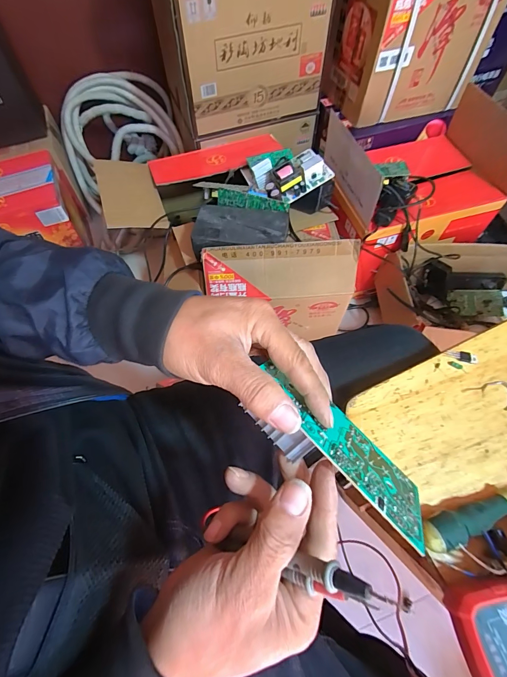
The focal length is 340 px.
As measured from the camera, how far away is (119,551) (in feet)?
0.918

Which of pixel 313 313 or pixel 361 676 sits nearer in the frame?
pixel 361 676

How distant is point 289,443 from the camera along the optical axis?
24.3 cm

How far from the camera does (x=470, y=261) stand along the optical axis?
91.7 cm

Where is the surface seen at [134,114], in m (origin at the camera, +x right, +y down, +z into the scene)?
(-0.394, -0.742, 1.082)

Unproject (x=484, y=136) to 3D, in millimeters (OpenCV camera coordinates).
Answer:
(599, -526, 894)

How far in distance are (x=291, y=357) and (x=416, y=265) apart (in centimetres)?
84.0

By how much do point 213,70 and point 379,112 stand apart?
1.449 ft

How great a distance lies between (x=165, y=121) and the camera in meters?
1.122

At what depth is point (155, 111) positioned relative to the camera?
1.108 m

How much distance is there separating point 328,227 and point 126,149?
3.014 ft

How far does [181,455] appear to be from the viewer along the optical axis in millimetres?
378

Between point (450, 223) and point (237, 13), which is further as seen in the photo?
point (450, 223)

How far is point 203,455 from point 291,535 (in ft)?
0.632

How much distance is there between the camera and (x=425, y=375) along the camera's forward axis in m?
0.344

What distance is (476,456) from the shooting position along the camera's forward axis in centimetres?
30.8

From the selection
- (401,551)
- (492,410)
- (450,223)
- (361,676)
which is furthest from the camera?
(450,223)

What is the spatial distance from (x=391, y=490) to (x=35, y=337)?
293 mm

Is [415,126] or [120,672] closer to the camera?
[120,672]

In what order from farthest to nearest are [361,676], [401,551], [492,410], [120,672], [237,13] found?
[237,13] → [401,551] → [361,676] → [492,410] → [120,672]

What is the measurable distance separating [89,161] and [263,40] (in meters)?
0.661

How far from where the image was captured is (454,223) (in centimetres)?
87.4

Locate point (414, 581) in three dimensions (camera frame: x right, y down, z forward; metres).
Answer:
(0.327, 0.495, 0.724)
